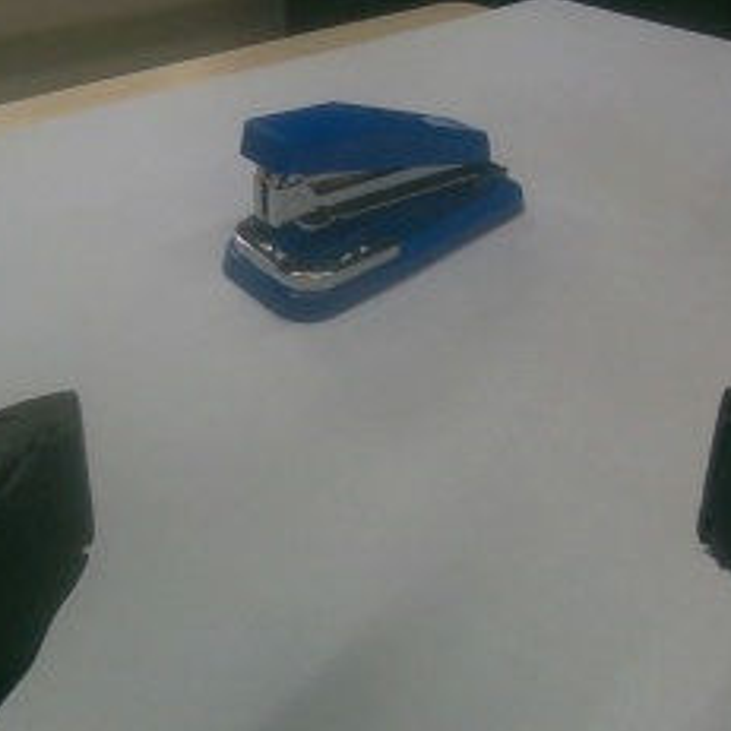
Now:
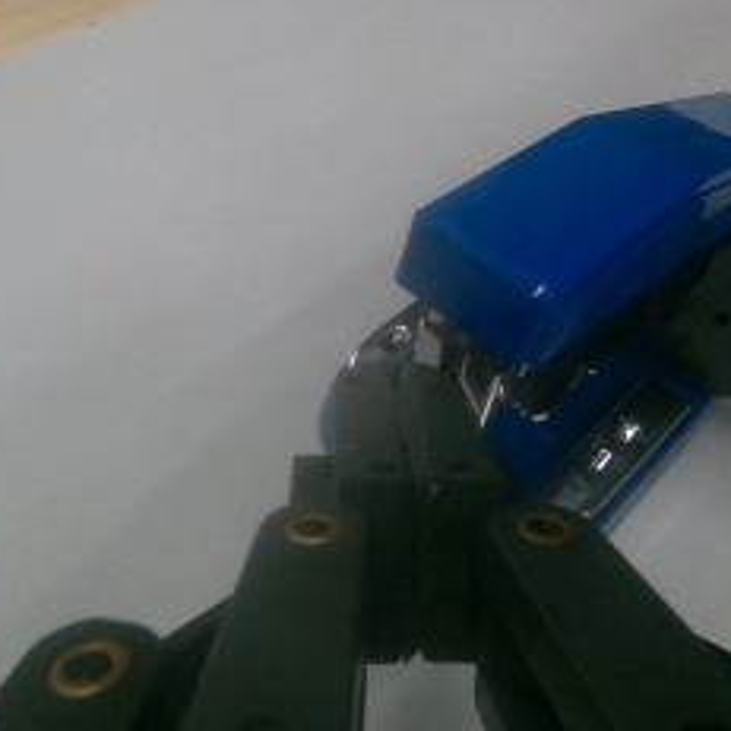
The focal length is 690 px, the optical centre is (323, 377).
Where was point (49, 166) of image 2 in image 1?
[93, 149]
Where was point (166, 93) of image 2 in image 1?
[167, 120]
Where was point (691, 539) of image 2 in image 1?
[399, 309]
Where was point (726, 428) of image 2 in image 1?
[436, 273]
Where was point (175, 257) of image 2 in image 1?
[158, 192]
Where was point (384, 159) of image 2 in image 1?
hidden
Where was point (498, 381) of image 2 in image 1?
[294, 209]
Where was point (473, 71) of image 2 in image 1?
hidden
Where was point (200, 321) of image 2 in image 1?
[167, 217]
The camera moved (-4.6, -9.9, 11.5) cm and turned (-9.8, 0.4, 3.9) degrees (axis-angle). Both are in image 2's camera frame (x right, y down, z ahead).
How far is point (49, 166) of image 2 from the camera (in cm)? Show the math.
Match in image 1: (93, 149)
Lens distortion: small
Corrected for the turn = (93, 149) rotated by (9.8, -0.4, -3.9) degrees = (50, 26)
Shift in y = 26 - 166 = -140 px
Pixels from centre = 26 - 377 = -351 px
Depth = (focal length · move down - pixels from centre · move ahead) / shift = (690 · (-9.9) - (-351) · 11.5) / (-140) = (-6831 - (-4036.5)) / (-140) = -2794.5 / (-140) = 20.0 cm
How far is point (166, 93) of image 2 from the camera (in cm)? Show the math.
Match in image 1: (167, 120)
Lens distortion: small
Corrected for the turn = (167, 120) rotated by (9.8, -0.4, -3.9) degrees = (126, -13)
Shift in y = -13 - 93 = -106 px
Pixels from centre = -13 - 377 = -390 px
Depth = (focal length · move down - pixels from centre · move ahead) / shift = (690 · (-9.9) - (-390) · 11.5) / (-106) = (-6831 - (-4485)) / (-106) = -2346 / (-106) = 22.1 cm
